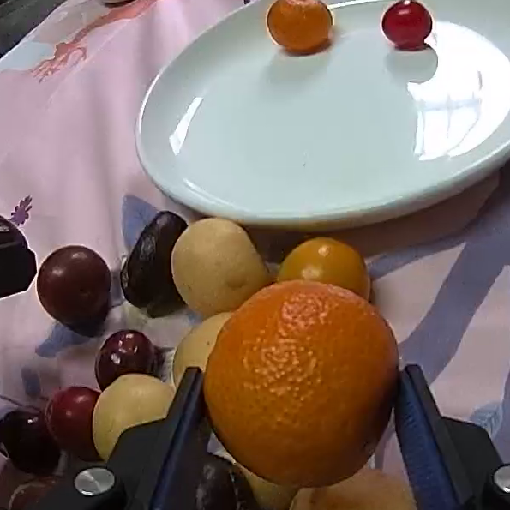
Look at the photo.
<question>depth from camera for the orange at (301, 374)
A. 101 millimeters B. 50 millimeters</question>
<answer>A.</answer>
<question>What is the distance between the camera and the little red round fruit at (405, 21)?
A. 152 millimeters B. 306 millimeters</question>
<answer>B.</answer>
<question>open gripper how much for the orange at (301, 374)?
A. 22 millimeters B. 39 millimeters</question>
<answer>B.</answer>
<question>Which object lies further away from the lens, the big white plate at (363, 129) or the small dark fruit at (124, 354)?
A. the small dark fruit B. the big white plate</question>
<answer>B.</answer>
